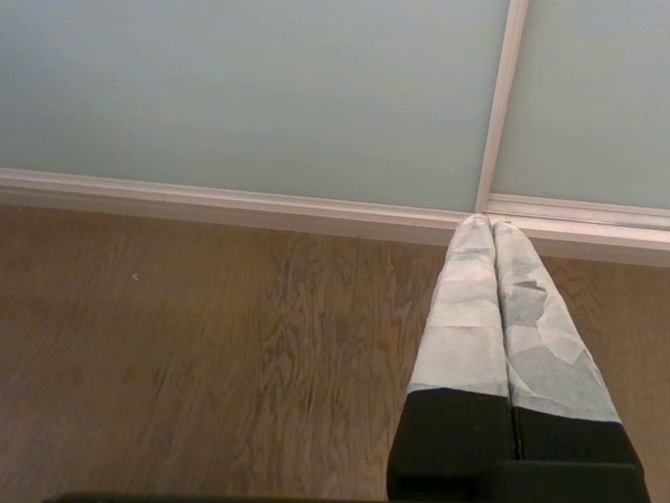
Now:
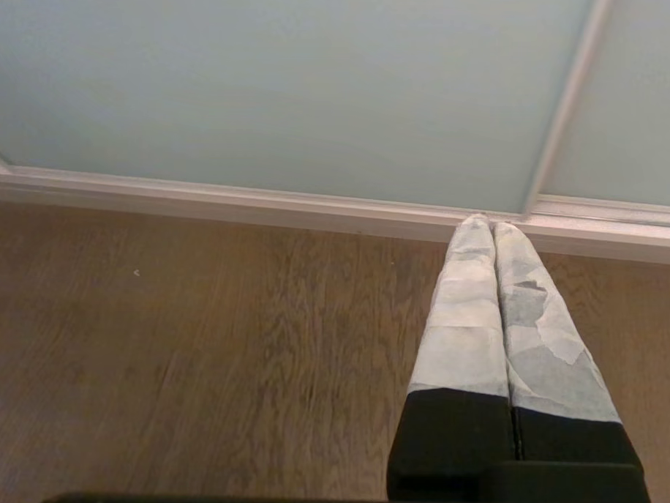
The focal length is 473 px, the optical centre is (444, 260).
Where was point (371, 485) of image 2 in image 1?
[371, 491]
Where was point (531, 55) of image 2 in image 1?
[531, 60]
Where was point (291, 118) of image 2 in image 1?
[290, 123]
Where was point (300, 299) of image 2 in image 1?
[300, 303]
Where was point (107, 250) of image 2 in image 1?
[105, 254]
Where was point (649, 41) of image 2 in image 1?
[650, 46]
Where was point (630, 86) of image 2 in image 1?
[632, 91]
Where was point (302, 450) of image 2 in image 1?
[301, 455]
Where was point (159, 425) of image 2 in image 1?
[158, 430]
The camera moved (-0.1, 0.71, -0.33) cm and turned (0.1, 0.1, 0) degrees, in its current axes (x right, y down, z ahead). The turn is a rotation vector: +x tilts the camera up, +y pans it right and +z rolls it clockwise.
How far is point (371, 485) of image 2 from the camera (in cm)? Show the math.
Match in image 1: (371, 491)
Lens distortion: small
Without the rotation = (371, 491) rotated by (-0.1, -0.1, 0) degrees = (370, 492)
Parallax in y = 492 - 485 = 7 px, too small to triangulate
Depth by eye ≈ 62.1 cm
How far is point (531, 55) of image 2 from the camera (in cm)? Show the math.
Match in image 1: (531, 60)
Lens distortion: small
Without the rotation = (531, 60) rotated by (-0.1, -0.1, 0) degrees = (530, 61)
Parallax in y = 61 - 55 = 6 px, too small to triangulate
Depth by eye ≈ 45.3 cm
